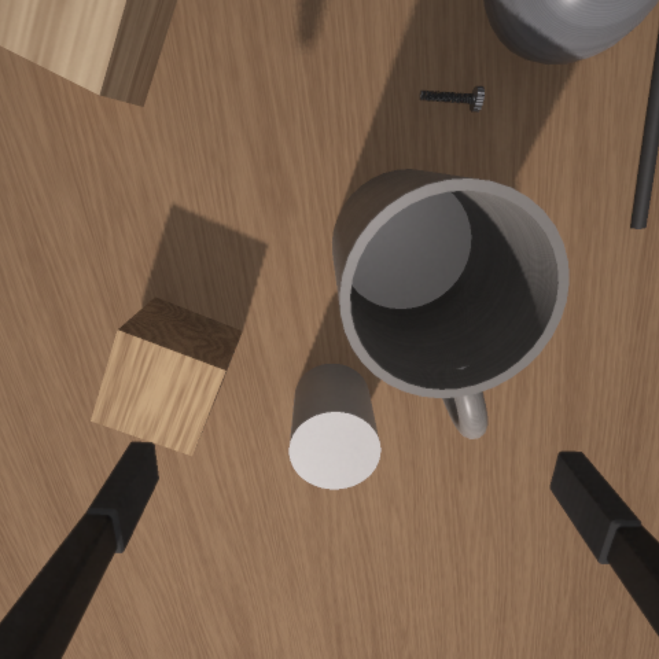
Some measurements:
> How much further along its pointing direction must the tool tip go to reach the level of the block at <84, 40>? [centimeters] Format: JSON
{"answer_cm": 7.5}
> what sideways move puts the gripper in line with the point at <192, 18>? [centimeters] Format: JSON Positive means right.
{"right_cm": -5.9}
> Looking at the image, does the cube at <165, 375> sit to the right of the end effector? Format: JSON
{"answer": false}
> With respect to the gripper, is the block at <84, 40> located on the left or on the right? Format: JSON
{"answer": "left"}
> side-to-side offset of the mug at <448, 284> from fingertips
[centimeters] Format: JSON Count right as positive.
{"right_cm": 5.0}
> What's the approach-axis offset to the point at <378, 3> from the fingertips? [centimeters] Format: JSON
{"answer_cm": 11.8}
